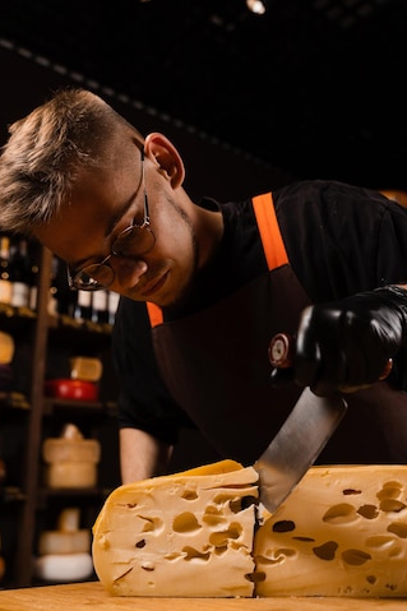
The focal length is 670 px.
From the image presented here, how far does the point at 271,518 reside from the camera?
115cm

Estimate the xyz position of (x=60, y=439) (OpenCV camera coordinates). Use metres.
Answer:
(-0.72, 0.67, 3.37)

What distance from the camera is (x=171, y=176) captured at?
5.01 ft

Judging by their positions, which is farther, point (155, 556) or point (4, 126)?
point (4, 126)

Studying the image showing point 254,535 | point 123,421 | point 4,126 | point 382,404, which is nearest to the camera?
point 254,535

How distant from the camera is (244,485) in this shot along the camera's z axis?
1162mm

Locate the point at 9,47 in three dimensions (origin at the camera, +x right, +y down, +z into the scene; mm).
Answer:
(-1165, -1549, 4102)

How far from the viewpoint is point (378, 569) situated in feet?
3.64

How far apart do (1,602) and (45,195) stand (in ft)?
2.35

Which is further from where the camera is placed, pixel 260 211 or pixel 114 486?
pixel 114 486

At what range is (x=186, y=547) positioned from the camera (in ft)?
3.83

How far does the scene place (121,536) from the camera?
1187 mm

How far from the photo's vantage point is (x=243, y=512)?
45.7 inches

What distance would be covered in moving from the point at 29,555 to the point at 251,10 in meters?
2.98

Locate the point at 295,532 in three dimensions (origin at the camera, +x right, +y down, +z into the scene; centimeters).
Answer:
(16, 39, 115)

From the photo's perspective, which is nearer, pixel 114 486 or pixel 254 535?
pixel 254 535

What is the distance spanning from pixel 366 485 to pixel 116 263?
650mm

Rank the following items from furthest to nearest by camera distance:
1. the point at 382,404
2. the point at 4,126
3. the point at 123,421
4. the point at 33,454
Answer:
the point at 4,126
the point at 33,454
the point at 123,421
the point at 382,404

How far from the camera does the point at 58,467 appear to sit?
337 cm

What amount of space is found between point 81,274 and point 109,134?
0.98 feet

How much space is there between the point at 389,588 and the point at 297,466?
0.28 metres

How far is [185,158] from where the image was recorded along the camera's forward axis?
473cm

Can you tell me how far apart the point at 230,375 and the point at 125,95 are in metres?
3.38
